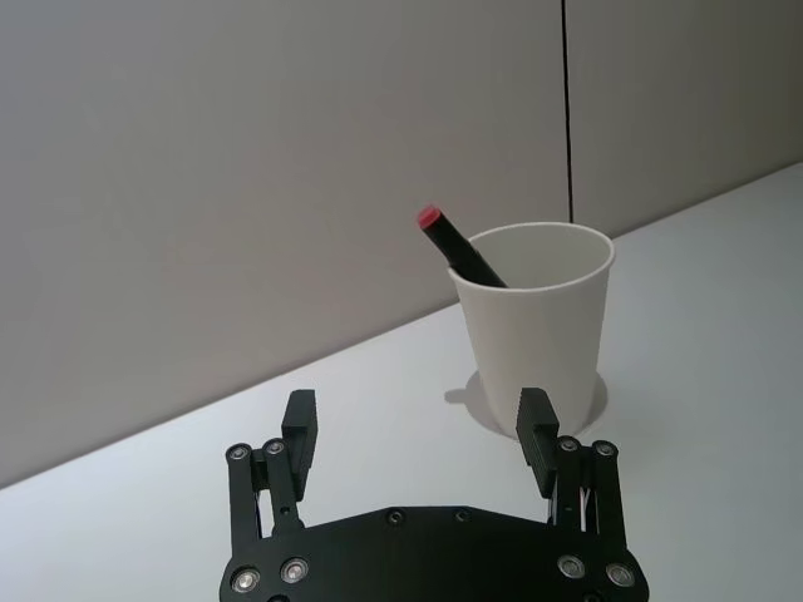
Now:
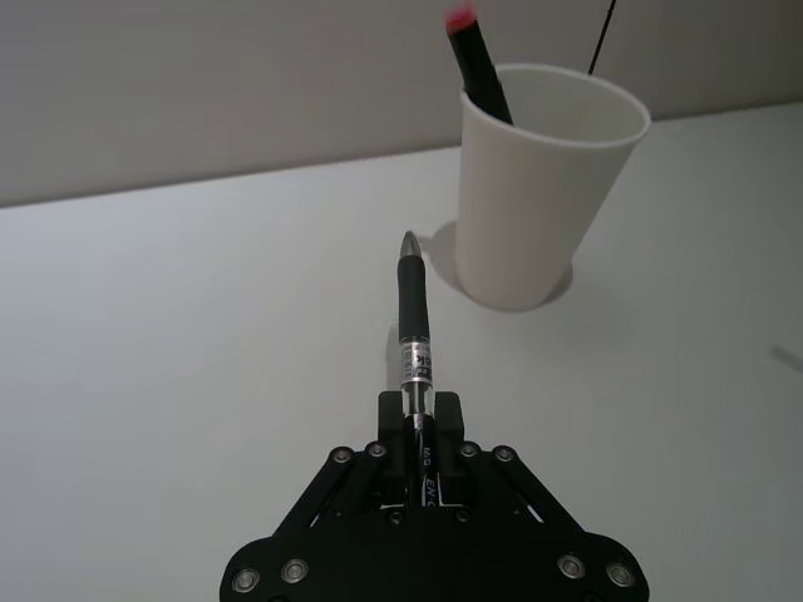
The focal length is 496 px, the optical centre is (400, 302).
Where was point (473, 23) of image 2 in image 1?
[440, 216]
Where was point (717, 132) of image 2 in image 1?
[709, 220]
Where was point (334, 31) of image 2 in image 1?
[341, 239]
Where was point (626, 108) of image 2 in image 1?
[593, 241]
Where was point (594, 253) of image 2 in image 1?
[622, 365]
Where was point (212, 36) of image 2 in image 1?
[245, 270]
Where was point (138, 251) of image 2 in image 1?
[207, 464]
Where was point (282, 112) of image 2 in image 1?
[312, 311]
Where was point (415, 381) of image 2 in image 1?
hidden
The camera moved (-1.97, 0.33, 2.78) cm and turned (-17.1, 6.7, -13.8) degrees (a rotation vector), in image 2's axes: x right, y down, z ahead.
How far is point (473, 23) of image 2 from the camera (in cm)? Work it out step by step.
Same point in image 1: (440, 216)
Lens distortion: small
With the camera's turn undone = (440, 216) rotated by (17.1, -6.7, 13.8) degrees = (423, 59)
Disparity in x = 423 − 473 = -50 px
Pixels from centre = 423 − 400 = 23 px
Depth = (focal length × move right − pixels from centre × move ahead) / disparity = (496 × (-1.97) − 23 × 2.78) / (-50) = (-977.12 − 63.94) / (-50) = -1041.06 / (-50) = 20.8 cm
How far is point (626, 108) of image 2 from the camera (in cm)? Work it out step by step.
Same point in image 1: (593, 241)
Lens distortion: small
With the camera's turn undone = (593, 241) rotated by (17.1, -6.7, 13.8) degrees = (567, 132)
Disparity in x = 567 − 626 = -59 px
Pixels from centre = 567 − 400 = 167 px
Depth = (focal length × move right − pixels from centre × move ahead) / disparity = (496 × (-1.97) − 167 × 2.78) / (-59) = (-977.12 − 464.26) / (-59) = -1441.38 / (-59) = 24.4 cm
